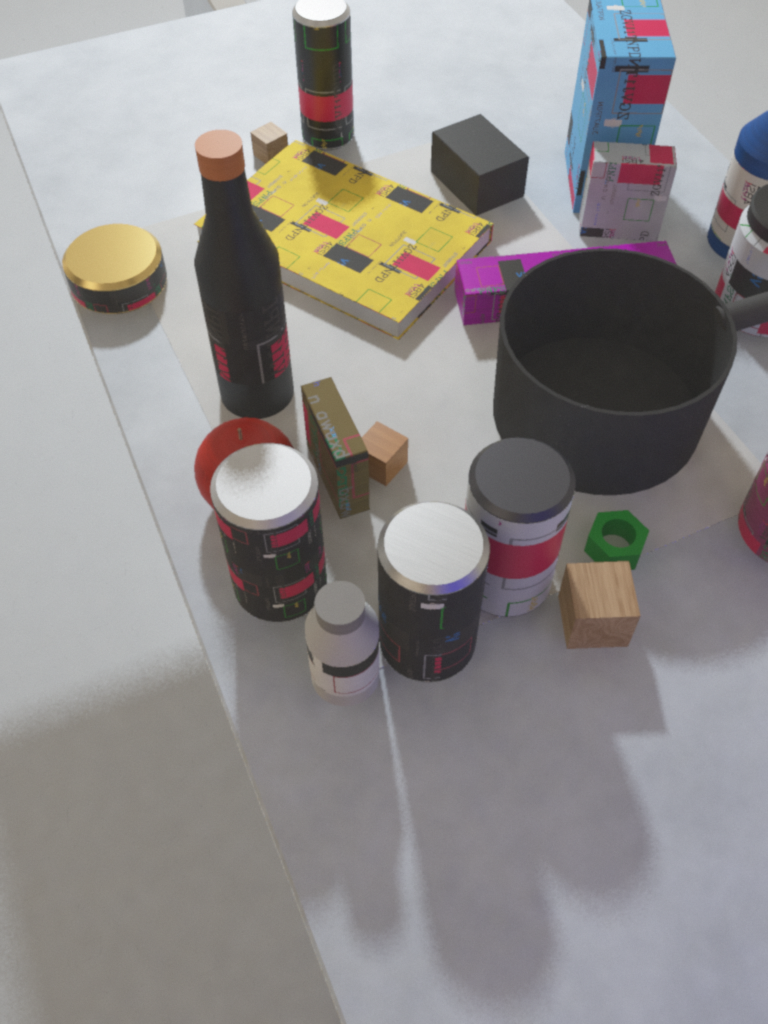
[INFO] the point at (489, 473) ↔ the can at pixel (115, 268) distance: 41.9 centimetres
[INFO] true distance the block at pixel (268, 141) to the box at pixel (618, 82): 33.5 centimetres
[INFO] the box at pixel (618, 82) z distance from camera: 84.7 centimetres
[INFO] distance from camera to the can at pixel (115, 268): 86.2 centimetres
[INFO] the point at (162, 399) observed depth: 82.4 centimetres
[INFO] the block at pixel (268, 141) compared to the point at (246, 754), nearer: the point at (246, 754)
